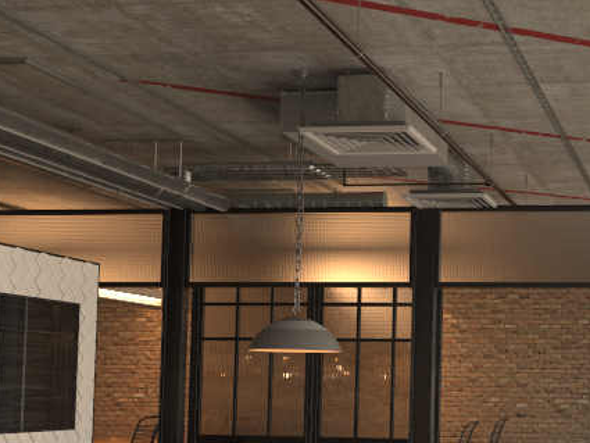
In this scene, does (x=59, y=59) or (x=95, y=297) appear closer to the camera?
(x=59, y=59)

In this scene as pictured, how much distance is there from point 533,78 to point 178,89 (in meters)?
2.13

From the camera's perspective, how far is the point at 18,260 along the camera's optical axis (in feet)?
22.5

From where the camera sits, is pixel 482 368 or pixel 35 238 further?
pixel 482 368

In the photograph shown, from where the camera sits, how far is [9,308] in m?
6.76

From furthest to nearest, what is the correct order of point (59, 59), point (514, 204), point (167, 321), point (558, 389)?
point (558, 389)
point (167, 321)
point (514, 204)
point (59, 59)

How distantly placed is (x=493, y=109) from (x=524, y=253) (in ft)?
5.35

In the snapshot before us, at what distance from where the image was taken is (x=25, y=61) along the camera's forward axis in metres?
6.79

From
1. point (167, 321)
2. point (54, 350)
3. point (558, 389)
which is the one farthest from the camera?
point (558, 389)

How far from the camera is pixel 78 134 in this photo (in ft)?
28.4

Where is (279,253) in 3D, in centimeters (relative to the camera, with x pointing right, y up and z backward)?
(-9, -25, -909)

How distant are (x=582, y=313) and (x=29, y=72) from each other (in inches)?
302

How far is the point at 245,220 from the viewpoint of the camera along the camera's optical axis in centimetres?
922

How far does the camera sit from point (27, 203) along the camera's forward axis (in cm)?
1207

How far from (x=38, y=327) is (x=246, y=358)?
3.39 m

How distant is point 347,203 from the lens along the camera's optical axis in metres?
9.69

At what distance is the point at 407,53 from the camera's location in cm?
613

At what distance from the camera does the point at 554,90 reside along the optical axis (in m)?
6.65

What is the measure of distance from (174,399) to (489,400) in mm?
5025

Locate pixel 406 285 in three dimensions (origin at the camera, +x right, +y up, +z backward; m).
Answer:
(0.83, -0.47, -8.67)

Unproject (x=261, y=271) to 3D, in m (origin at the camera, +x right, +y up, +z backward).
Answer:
(-0.23, -0.39, -9.11)

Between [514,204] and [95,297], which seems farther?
[514,204]

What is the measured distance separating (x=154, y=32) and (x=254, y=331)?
451 centimetres
